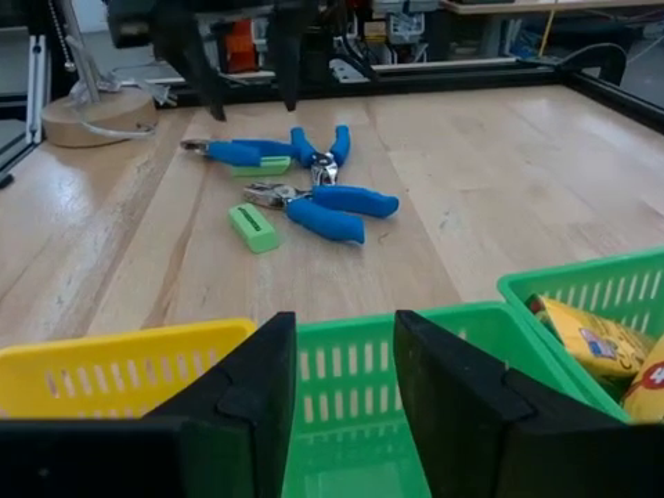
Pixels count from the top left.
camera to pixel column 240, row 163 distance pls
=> 43.0 cm, roughly.
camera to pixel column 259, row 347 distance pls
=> 8.1 cm, roughly.
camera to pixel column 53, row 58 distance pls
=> 56.9 cm, roughly.
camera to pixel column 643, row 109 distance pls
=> 53.0 cm, roughly.
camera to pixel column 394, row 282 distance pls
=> 30.2 cm, roughly.
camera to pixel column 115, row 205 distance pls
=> 39.7 cm, roughly.
